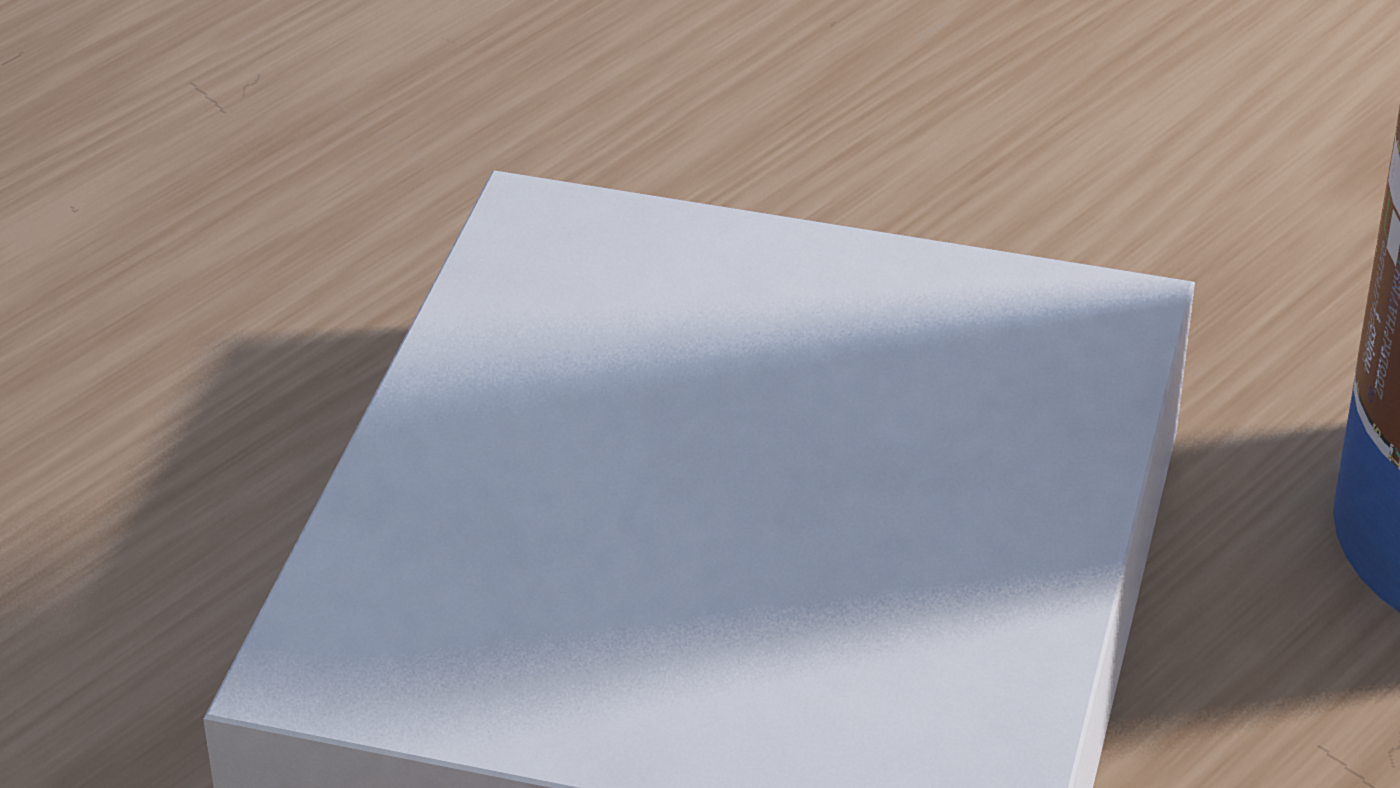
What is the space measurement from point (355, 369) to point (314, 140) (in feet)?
0.333

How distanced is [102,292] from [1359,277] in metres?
0.333

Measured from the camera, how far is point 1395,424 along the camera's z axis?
29.02 inches

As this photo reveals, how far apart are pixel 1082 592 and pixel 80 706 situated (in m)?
0.231

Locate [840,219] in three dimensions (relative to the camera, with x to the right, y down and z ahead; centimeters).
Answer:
(3.8, -4.7, 87.9)

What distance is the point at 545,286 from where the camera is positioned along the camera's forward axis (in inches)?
30.64

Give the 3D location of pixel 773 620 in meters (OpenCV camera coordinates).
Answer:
(0.016, 0.048, 0.691)

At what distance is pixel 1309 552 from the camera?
77.9cm

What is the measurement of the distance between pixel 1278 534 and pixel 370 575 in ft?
0.744

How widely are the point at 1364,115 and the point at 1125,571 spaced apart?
0.258 meters

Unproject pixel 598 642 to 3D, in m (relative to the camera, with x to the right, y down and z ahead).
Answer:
(-0.022, 0.053, 0.686)

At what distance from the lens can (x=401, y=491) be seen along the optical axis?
0.723 meters

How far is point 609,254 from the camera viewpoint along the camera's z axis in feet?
2.584

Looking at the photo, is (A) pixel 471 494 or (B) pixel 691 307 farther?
(B) pixel 691 307

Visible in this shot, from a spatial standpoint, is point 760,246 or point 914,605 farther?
point 760,246

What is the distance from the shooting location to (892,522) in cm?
71.4

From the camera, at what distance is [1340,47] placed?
94.1 centimetres

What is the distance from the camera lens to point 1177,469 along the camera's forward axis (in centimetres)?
80.2

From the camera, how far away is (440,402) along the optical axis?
74.6 cm

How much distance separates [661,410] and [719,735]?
10.3cm
